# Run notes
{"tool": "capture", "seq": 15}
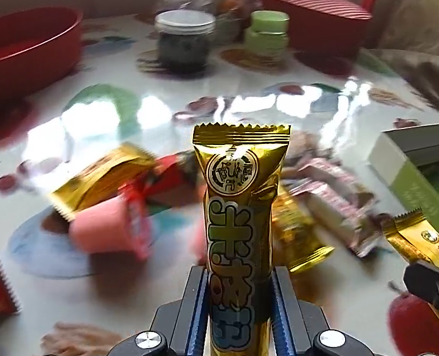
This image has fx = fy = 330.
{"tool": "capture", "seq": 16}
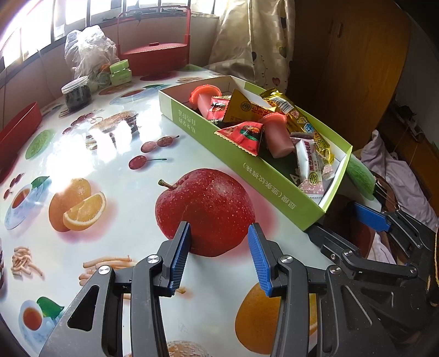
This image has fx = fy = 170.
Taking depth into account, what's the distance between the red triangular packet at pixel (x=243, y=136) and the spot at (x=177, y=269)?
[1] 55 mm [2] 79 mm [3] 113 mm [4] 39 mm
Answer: [3] 113 mm
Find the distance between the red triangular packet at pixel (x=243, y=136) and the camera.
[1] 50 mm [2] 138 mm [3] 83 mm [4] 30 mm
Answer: [2] 138 mm
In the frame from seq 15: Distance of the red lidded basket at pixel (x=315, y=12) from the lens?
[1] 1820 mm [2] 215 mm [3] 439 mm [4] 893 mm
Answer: [3] 439 mm
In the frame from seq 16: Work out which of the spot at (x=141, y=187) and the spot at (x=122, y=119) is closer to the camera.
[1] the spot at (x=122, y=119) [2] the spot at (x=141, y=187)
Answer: [2] the spot at (x=141, y=187)
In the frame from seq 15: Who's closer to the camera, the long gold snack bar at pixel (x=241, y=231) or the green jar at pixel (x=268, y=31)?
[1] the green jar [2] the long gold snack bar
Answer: [2] the long gold snack bar
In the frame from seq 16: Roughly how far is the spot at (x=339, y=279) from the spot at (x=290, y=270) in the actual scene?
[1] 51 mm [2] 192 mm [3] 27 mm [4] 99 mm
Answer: [3] 27 mm
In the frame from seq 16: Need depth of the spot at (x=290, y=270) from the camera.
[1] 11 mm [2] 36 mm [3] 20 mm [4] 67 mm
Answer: [4] 67 mm
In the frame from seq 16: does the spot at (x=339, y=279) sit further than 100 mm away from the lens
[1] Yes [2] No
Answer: [2] No
